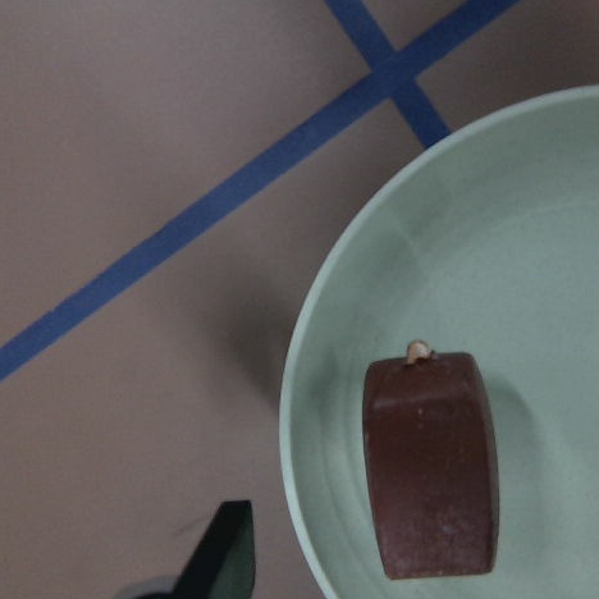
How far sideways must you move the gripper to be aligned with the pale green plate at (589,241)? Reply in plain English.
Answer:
About 53 millimeters right, I think.
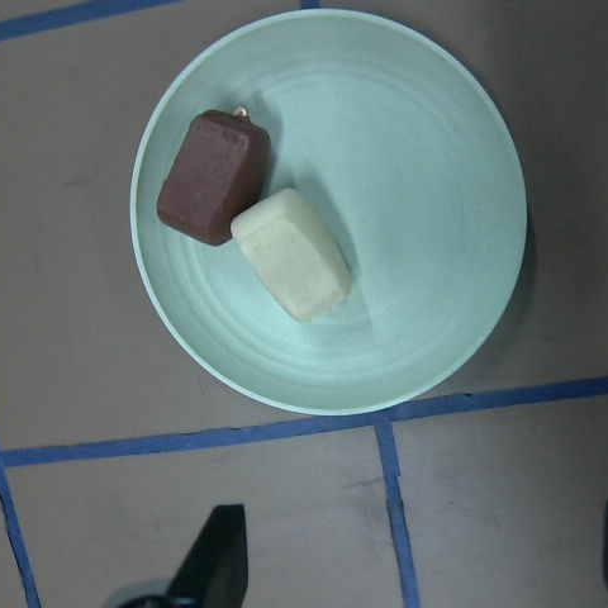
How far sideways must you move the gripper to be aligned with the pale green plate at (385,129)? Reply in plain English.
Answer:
About 7 millimeters left, I think.
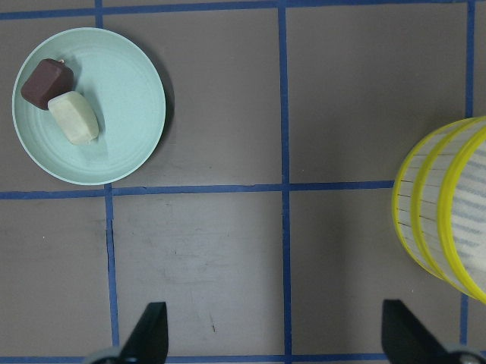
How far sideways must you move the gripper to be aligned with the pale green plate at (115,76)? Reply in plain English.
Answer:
About 184 millimeters left, I think.
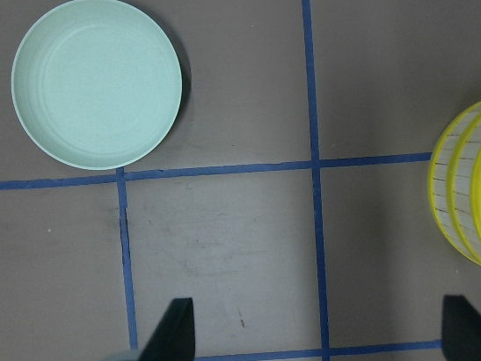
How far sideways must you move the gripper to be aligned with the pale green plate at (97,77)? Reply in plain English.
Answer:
About 240 millimeters left, I think.
